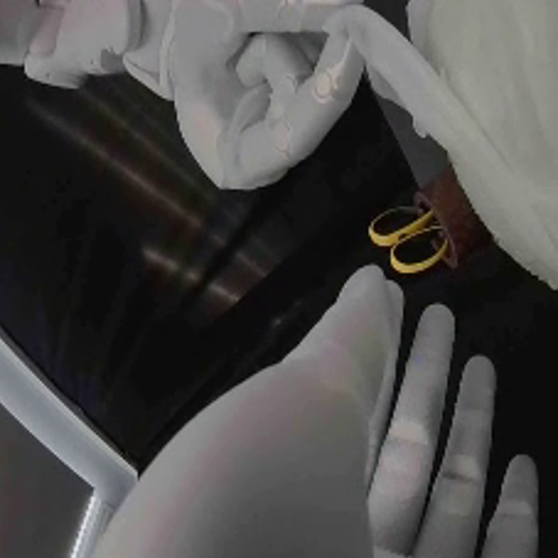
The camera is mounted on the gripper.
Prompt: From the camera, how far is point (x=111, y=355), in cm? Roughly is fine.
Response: 128 centimetres

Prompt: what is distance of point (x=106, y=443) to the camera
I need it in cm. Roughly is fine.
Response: 139 centimetres

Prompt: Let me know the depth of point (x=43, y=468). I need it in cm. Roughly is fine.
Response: 107 centimetres

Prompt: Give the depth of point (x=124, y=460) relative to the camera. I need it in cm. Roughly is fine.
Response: 142 centimetres

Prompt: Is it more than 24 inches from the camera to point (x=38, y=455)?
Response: Yes

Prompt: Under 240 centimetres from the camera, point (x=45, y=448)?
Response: Yes

